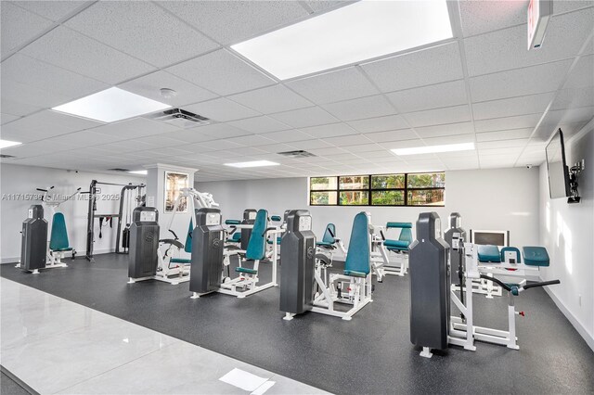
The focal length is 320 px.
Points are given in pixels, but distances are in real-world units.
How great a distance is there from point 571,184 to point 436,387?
2.89m

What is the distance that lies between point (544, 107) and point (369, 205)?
19.3 ft

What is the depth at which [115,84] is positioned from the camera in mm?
2699

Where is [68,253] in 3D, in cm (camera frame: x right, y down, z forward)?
(-627, 154, 880)

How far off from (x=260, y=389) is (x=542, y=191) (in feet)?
22.1

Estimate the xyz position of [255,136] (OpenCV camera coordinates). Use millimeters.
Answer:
(-579, -852, 4504)

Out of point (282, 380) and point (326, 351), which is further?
point (326, 351)

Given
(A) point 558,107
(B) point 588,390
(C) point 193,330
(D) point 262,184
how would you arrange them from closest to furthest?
(B) point 588,390, (A) point 558,107, (C) point 193,330, (D) point 262,184

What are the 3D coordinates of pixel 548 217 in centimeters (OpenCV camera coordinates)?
(448, 36, 573)

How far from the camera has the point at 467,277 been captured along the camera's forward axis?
3195 mm

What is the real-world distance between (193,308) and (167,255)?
87.0 inches

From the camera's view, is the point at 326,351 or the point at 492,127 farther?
the point at 492,127

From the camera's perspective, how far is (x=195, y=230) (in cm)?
510

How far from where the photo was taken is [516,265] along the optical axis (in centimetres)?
333

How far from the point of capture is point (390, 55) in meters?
2.15

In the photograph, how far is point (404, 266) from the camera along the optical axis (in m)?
7.21

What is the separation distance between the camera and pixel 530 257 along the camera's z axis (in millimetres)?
3389

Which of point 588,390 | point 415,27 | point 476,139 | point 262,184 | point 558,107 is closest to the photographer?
point 415,27

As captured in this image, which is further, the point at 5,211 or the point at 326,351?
the point at 5,211

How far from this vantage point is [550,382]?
8.53 feet

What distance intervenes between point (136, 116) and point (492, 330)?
4.61 meters

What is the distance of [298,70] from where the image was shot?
96.7 inches

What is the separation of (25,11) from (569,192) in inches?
185
